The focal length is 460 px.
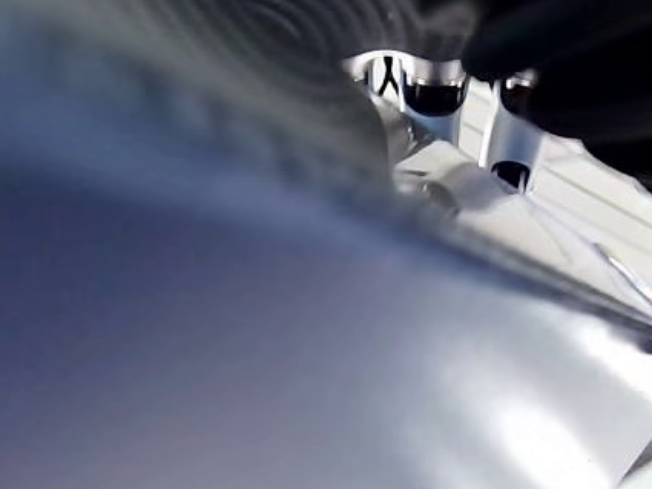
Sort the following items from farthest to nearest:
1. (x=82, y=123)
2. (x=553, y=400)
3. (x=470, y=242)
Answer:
(x=553, y=400) → (x=470, y=242) → (x=82, y=123)

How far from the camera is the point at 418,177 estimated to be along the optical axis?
7.6 centimetres

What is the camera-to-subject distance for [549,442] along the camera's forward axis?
0.340ft

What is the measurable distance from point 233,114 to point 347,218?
0.76 inches

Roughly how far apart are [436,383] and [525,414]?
0.102 ft

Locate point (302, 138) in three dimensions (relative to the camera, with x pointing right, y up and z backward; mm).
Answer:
(-3, 14, -64)

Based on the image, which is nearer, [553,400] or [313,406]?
[313,406]

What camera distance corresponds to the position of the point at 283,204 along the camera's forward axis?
0.063m

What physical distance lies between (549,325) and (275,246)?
0.061m

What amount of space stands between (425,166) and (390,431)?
48 mm

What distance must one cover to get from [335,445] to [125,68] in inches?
2.35

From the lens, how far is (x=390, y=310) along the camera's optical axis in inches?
2.88

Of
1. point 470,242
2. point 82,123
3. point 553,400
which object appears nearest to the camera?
point 82,123

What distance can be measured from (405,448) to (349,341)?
2.8 cm

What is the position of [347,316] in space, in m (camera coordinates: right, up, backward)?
(0.003, -0.011, -0.071)

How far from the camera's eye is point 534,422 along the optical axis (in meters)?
0.099

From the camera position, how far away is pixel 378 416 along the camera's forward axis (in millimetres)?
78

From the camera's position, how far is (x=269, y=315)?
6.6 cm

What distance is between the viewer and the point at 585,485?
0.375 ft

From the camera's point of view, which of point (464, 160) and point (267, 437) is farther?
point (464, 160)

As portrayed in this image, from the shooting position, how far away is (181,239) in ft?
0.195

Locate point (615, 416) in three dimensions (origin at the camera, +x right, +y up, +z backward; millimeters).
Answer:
(76, -45, -108)
